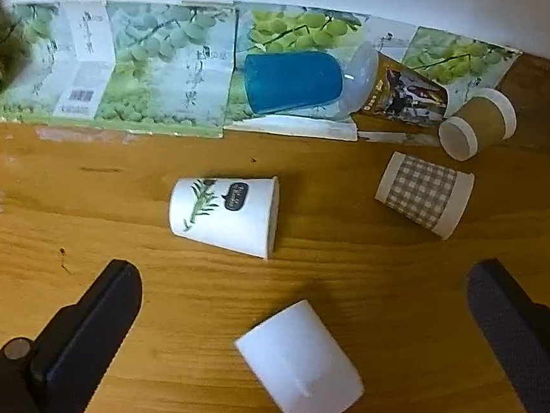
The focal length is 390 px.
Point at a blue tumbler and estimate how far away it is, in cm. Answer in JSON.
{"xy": [294, 82], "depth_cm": 42.8}
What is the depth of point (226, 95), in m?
0.450
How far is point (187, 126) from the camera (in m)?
0.417
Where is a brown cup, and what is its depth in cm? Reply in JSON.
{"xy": [479, 121], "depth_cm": 42.0}
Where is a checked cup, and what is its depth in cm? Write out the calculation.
Position in the image: (425, 194)
Edges: (413, 222), (433, 163)
Size in pixels = √((433 − 413)² + (222 − 163)²) = 62 px
Real size ≈ 5.9 cm
Distance from the camera = focal length × real size / size in pixels = 390 × 5.9 / 62 = 37.1 cm
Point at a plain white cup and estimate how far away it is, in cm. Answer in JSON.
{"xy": [300, 364], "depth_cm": 24.9}
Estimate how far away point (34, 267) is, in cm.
29.4
